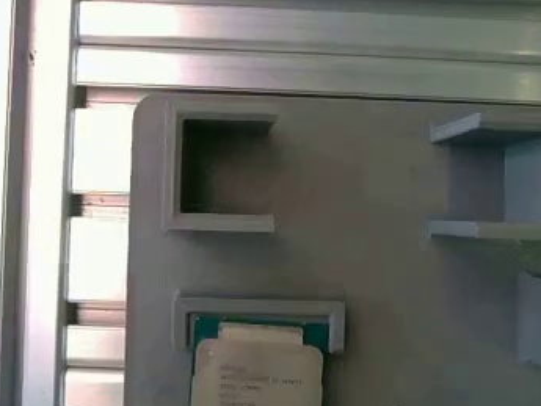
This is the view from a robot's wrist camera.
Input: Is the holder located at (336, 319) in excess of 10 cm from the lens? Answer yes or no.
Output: Yes
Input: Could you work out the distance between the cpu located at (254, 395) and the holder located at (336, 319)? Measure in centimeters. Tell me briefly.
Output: Straight line: 3.7 cm.
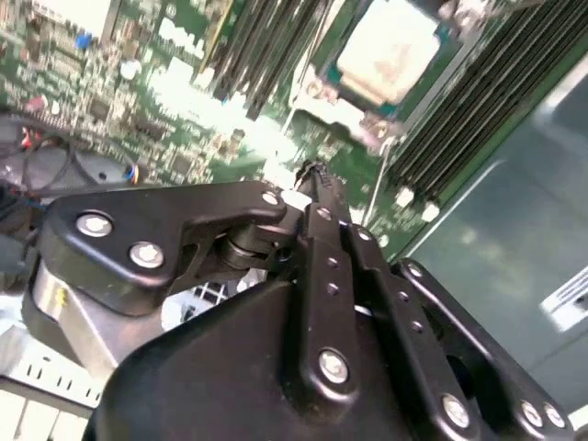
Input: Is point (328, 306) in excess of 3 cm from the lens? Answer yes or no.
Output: Yes
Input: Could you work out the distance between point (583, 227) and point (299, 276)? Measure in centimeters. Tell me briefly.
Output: Straight line: 13.4 cm.
